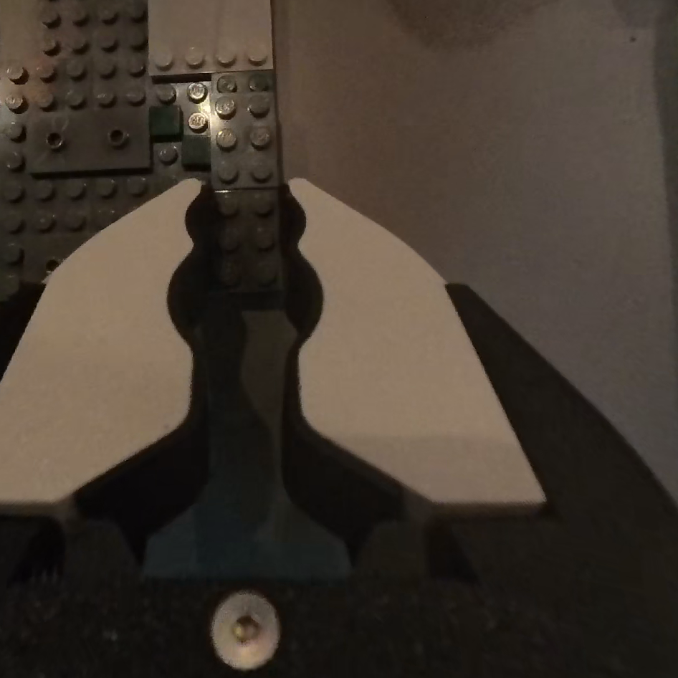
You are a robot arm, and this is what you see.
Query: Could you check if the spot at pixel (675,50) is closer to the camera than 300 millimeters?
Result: Yes.
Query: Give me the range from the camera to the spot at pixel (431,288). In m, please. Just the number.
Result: 0.098
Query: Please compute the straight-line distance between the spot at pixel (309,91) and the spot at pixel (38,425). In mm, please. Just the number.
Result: 111
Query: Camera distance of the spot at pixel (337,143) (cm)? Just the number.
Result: 14.6
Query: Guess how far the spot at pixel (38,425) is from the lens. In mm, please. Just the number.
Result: 70
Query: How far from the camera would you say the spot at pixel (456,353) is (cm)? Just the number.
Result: 8.7
